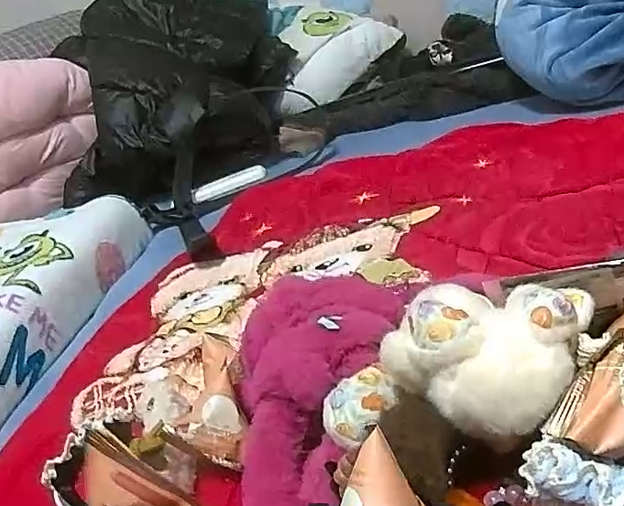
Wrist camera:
Q1. Let me know whether the cream plush at (488, 352) is farther from the camera than 300 millimetres. Answer yes or no.
A1. No.

